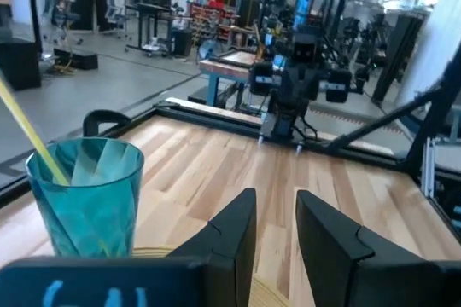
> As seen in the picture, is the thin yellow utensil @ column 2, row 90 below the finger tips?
no
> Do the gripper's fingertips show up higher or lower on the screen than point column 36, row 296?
higher
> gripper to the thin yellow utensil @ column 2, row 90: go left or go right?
left
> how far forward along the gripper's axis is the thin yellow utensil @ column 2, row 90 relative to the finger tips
0.123 meters
